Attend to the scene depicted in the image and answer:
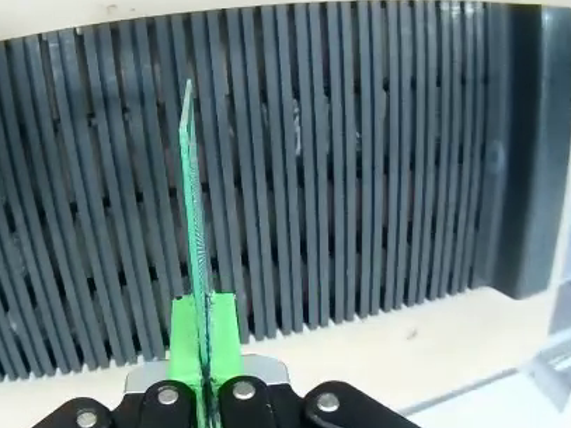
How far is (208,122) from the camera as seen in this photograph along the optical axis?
22.7 centimetres

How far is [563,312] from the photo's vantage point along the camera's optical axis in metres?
1.68

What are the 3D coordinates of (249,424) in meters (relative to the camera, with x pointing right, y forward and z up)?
(-0.006, 0.094, -0.041)

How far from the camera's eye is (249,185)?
0.806ft

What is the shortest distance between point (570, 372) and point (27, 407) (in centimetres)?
67.1

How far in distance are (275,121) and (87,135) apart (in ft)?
0.29

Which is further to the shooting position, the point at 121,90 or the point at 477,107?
the point at 477,107

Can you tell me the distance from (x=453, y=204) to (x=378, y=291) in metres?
0.07

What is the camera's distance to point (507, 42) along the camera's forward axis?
0.25 meters

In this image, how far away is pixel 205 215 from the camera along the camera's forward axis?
0.24m

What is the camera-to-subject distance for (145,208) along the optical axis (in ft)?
0.77

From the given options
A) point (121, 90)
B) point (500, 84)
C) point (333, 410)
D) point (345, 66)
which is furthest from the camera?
point (500, 84)

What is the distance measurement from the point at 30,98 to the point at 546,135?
10.45 inches

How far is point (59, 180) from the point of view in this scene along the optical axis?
0.709 feet

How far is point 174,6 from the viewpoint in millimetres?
223

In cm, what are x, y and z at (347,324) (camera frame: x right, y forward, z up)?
(4.0, 31.9, -7.1)

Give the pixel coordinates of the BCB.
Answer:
(192, 204)

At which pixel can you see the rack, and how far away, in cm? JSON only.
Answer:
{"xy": [373, 162], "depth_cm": 25.8}

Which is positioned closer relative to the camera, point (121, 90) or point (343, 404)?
point (343, 404)
